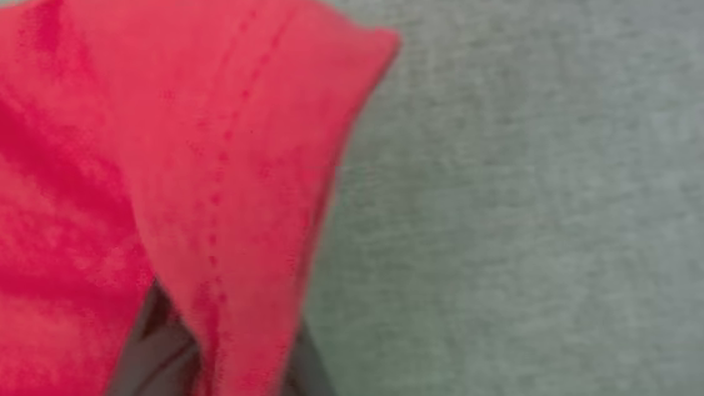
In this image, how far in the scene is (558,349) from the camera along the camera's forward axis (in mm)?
123

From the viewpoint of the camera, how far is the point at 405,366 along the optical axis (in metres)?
0.119

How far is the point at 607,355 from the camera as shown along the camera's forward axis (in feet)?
0.407

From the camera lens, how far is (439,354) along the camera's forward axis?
120mm

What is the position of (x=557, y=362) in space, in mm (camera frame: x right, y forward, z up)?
(37, 123, -31)

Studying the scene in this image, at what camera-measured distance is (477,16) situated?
12.1cm

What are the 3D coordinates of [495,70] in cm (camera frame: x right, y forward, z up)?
(2.6, 12.1, 2.4)

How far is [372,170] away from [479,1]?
37 mm

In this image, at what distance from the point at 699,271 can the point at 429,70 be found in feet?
0.203

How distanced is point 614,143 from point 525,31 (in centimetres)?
2.6

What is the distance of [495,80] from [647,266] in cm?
4.4

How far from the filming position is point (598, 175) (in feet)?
0.406

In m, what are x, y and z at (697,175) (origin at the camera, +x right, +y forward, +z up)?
(0.062, 0.127, 0.004)

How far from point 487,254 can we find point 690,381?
0.045 m

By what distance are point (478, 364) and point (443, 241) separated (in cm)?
2.4

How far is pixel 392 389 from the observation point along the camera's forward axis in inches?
4.68

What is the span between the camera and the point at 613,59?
0.409ft

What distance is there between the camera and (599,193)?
12.4cm
